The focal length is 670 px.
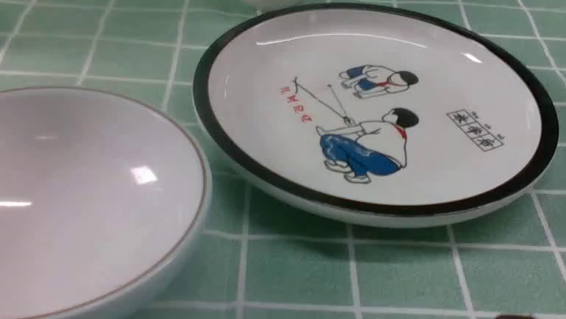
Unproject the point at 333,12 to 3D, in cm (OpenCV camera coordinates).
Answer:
(3.2, -9.3, 42.9)

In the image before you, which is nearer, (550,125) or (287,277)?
(287,277)

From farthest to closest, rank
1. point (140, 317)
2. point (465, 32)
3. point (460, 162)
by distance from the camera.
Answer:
point (465, 32)
point (460, 162)
point (140, 317)

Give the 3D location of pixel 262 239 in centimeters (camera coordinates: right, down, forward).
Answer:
(-0.9, 3.6, 30.6)

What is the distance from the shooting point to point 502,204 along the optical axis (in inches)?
11.87

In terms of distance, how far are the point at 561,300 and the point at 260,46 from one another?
22.3cm

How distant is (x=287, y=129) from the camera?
1.186ft

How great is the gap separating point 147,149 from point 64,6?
0.203 m

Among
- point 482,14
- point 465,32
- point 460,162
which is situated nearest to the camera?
point 460,162

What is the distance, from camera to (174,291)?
28.0 centimetres

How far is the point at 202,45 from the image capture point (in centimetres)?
43.2

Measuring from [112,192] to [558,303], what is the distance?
0.203 m

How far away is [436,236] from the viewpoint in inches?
12.33

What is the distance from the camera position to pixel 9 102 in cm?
30.4

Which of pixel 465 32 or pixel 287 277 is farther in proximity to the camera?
pixel 465 32

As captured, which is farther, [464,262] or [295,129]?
[295,129]

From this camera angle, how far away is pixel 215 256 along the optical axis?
296mm

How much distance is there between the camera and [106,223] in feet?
0.977

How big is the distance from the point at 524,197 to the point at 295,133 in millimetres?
124

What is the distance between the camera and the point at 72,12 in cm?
45.4

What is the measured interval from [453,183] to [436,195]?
0.013 metres

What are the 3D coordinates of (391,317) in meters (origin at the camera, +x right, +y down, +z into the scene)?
(0.045, 0.066, 0.275)

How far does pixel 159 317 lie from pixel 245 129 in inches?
4.69
